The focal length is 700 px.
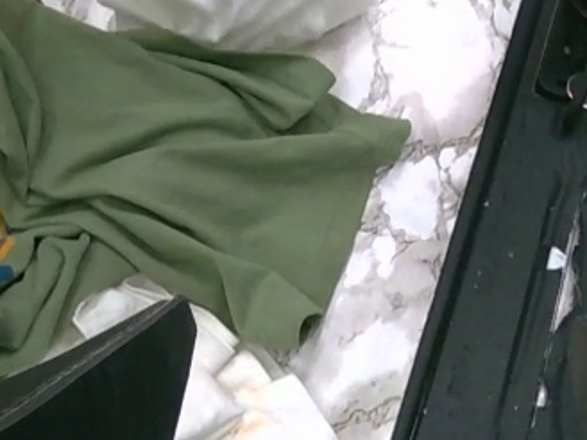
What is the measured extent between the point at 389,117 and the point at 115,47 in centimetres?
16.9

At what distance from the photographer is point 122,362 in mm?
122

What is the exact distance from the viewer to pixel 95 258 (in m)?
0.357

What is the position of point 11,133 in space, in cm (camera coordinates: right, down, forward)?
(-13.7, -4.2, 37.0)

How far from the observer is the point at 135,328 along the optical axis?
5.38 inches

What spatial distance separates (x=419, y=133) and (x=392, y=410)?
0.180m

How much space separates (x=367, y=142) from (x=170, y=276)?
0.136 m

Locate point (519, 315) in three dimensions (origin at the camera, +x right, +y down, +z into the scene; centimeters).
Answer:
(13.3, 5.6, 39.7)

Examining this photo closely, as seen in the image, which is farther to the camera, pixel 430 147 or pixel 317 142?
pixel 430 147

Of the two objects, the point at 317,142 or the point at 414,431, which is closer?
the point at 414,431

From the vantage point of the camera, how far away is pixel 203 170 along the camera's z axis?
0.389 m

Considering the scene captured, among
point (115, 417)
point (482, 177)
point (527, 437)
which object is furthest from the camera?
point (482, 177)

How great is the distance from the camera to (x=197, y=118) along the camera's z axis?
397 millimetres

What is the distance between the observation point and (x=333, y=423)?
1.212 feet

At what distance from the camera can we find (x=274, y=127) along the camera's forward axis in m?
0.413

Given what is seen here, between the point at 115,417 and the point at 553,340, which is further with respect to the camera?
the point at 553,340

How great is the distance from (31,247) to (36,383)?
0.255m

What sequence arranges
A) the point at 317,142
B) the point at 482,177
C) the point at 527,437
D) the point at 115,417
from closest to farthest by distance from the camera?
the point at 115,417, the point at 527,437, the point at 317,142, the point at 482,177

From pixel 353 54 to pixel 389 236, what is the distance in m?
0.137

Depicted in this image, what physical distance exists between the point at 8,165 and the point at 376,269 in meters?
0.200

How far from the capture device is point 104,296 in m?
0.350

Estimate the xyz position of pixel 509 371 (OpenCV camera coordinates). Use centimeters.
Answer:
(12.2, 8.6, 38.2)

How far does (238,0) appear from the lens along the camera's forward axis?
388 mm
